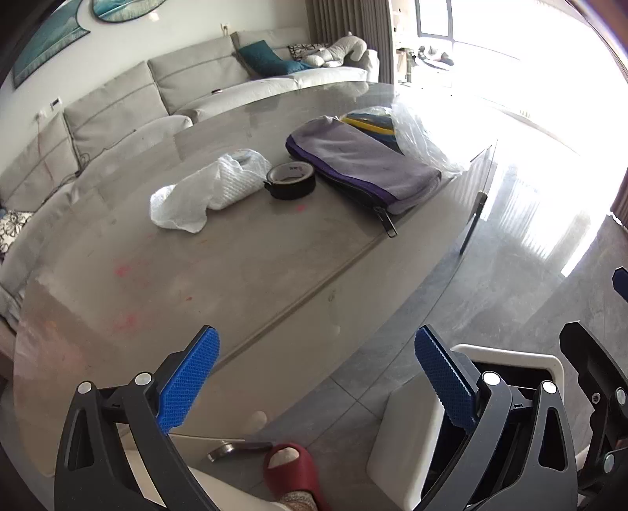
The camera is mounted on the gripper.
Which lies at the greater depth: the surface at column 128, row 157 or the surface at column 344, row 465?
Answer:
surface at column 128, row 157
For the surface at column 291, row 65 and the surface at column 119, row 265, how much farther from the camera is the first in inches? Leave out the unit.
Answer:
45.1
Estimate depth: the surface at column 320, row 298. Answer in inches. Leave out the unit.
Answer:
6.5
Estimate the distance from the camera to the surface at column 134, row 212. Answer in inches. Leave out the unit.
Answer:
10.3
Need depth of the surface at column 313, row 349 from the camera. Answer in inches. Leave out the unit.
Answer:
8.6
